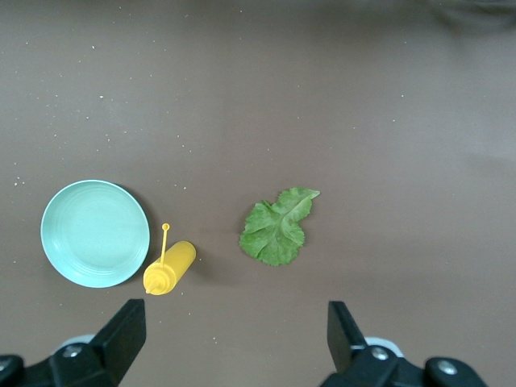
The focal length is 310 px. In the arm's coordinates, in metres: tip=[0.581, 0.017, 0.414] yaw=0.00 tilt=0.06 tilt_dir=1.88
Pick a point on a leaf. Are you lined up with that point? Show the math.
Leaf: pixel (272, 237)
Spot straight below the gripper: (256, 215)
Gap right in the image ≈ 0.030 m
Gap up in the image ≈ -0.042 m
Image right, in the arm's axes = (cos(yaw), sin(yaw)) = (cos(0.00), sin(0.00)) = (1.000, 0.000)
Image up, in the arm's axes = (-sin(yaw), cos(yaw)) = (0.000, 1.000)
Move = gap right × image right + gap up × image up = 0.030 × (1.000, 0.000) + (-0.042) × (0.000, 1.000) = (0.030, -0.042) m
Target = tip + move = (0.581, 0.017) + (0.030, -0.042) = (0.611, -0.025) m
Distance to move = √(0.030² + (-0.042)²) = 0.052 m
Lined up (within 0.02 m)? 0.052 ≥ 0.02, so no
